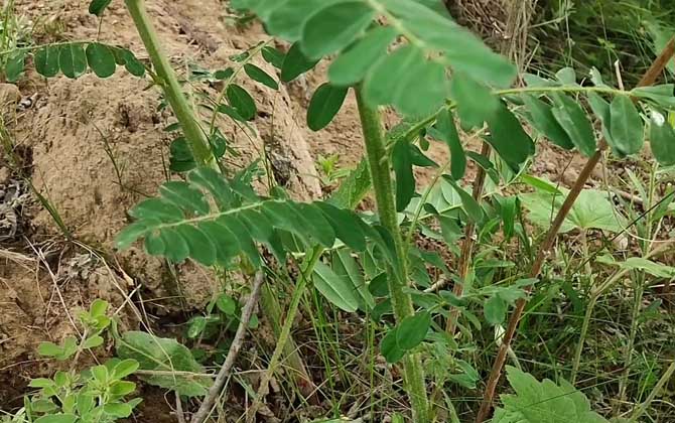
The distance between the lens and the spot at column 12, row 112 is 908 mm.
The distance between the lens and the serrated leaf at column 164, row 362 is 789 mm.
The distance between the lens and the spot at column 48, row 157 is 877 mm.
